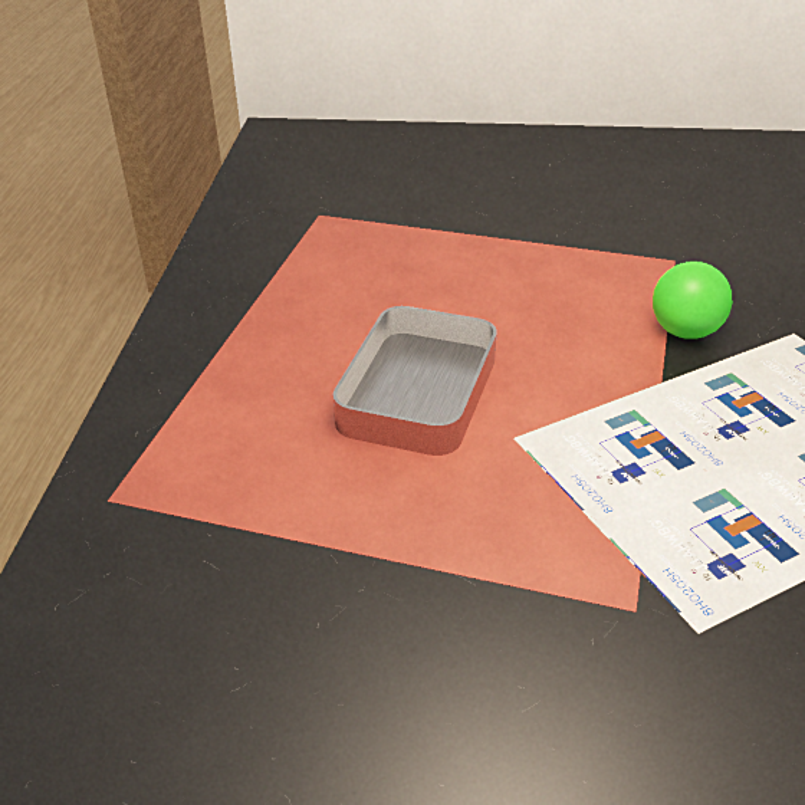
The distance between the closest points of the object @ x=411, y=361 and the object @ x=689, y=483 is 3.7 centimeters.
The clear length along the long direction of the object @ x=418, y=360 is 14.3 centimeters.
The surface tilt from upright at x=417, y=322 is 0 deg.
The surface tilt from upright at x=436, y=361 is 90 deg.
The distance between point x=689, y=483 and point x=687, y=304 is 17.7 centimeters.
